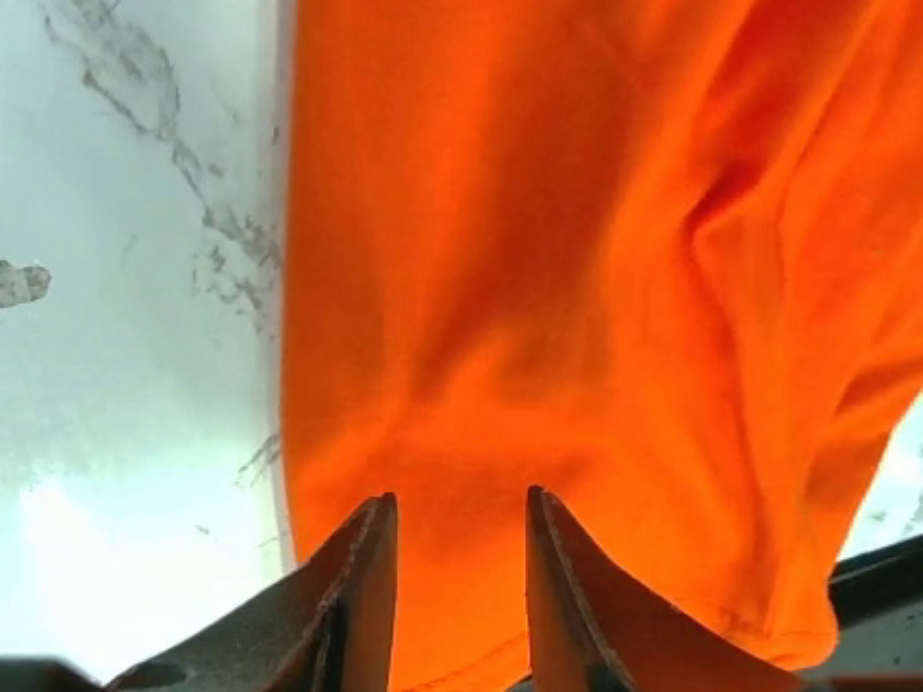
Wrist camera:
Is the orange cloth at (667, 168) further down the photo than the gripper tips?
no

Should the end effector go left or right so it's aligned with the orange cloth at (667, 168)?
right

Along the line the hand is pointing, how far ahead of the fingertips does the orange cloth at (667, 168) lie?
~4.9 centimetres

